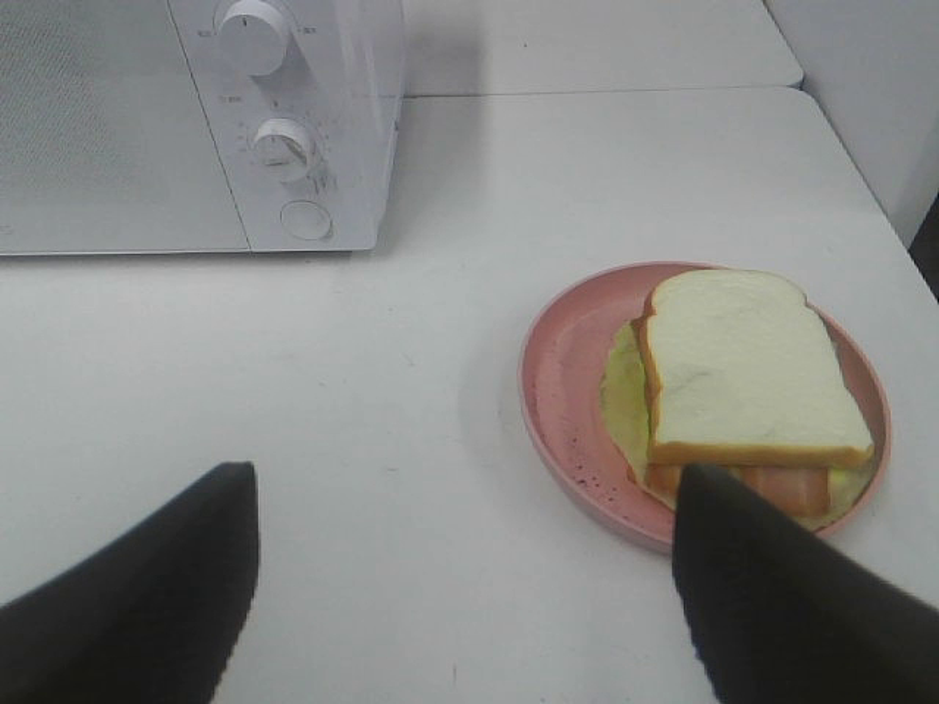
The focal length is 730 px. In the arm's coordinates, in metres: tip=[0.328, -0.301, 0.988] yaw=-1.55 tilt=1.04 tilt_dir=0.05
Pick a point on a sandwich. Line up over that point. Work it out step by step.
Sandwich: pixel (751, 365)
Spot straight below the gripper: below the picture
Offset right in the picture ~ 0.152 m
Offset up in the picture ~ 0.183 m
Picture right, in the arm's axes = (cos(yaw), sin(yaw)) = (cos(-1.55), sin(-1.55)) = (0.021, -1.000)
Picture up, in the arm's axes = (-sin(yaw), cos(yaw)) = (1.000, 0.021)
Move = offset right * picture right + offset up * picture up = 0.152 * (0.021, -1.000) + 0.183 * (1.000, 0.021) = (0.186, -0.148) m
Goal = tip + move = (0.328, -0.301) + (0.186, -0.148) = (0.514, -0.449) m
Distance to move = sqrt(0.186**2 + (-0.148)**2) = 0.238 m
Already lined up (within 0.02 m)? 0.238 >= 0.02, so no
